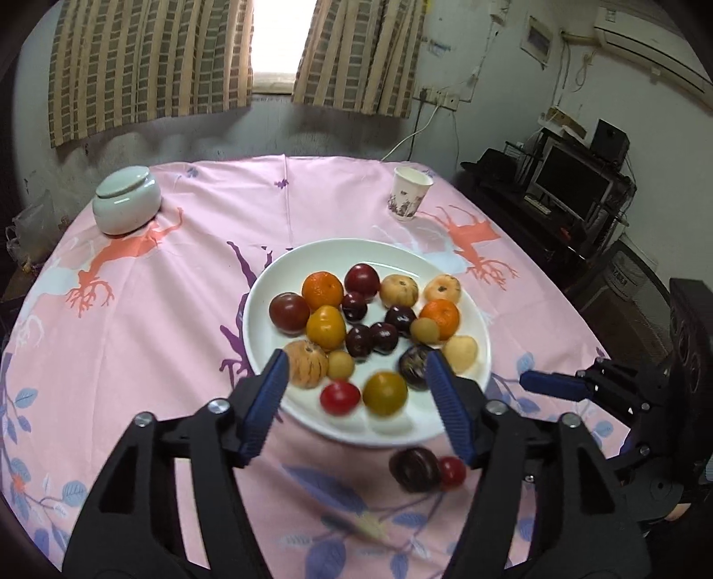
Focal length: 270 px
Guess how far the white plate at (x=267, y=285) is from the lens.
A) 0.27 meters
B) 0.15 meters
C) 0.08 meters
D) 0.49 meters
A) 0.27 meters
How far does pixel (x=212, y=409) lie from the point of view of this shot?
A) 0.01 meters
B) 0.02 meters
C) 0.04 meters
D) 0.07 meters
D) 0.07 meters
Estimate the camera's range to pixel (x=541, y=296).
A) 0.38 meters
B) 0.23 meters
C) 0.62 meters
A) 0.38 meters
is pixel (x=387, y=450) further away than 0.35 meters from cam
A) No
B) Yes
A) No
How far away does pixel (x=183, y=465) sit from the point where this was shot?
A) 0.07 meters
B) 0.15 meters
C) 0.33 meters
B) 0.15 meters
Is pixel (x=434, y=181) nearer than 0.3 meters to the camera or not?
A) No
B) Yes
A) No
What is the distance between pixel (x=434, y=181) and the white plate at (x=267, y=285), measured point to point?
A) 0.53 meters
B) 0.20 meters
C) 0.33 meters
A) 0.53 meters
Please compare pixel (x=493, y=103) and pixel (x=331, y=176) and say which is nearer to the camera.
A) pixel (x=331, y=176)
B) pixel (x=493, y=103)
A) pixel (x=331, y=176)
